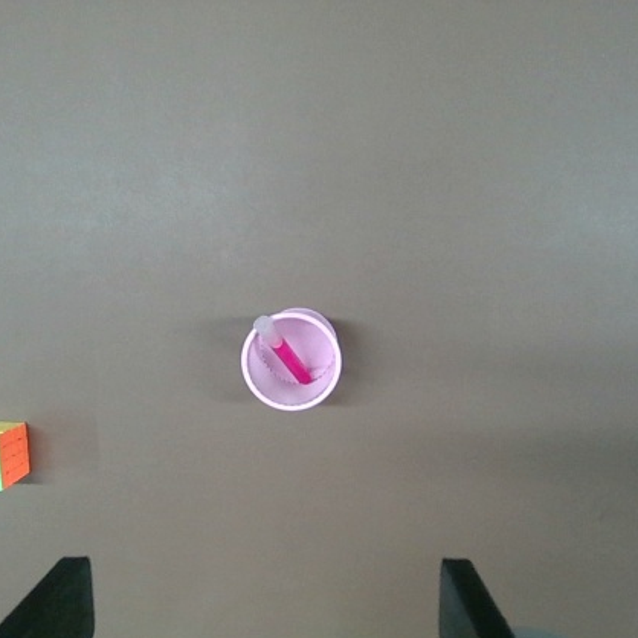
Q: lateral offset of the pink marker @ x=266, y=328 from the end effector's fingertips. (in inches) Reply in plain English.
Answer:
Relative to the jaws, the side-to-side position of the pink marker @ x=266, y=328 is 0.9in to the left.
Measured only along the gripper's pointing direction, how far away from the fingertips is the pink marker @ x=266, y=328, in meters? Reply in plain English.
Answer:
For the fingertips to be even with the pink marker @ x=266, y=328, the arm must advance 0.368m.
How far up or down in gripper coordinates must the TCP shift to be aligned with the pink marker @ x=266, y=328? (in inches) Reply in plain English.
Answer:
In the gripper's own frame, the vertical correction needed to align with the pink marker @ x=266, y=328 is 2.7in up.
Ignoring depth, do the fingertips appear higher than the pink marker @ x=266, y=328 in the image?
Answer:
No.
